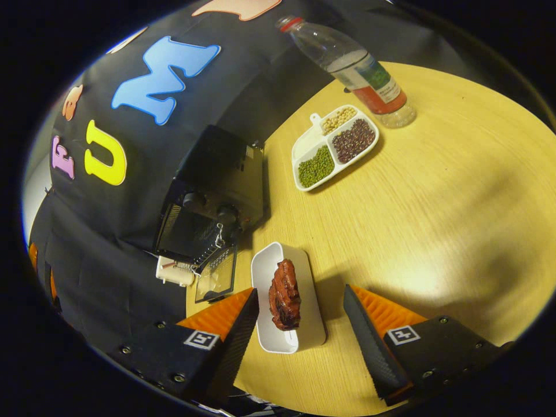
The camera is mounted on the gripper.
What distance separates the surface at (x=380, y=141) from the camera? I need it in metres. Just the number.
0.202
Work out how far the surface at (x=368, y=234) is from the surface at (x=386, y=214). I need it in metres. Just the number.
0.030
Can you see whether the surface at (x=386, y=214) or the surface at (x=264, y=230) is farther from the camera?
surface at (x=264, y=230)
which one closer to camera, the surface at (x=325, y=169) or the surface at (x=235, y=286)?
surface at (x=325, y=169)
I need the depth offset of the surface at (x=306, y=157) relative to the surface at (x=368, y=234), please. I need it in metres. Just the number.
0.130
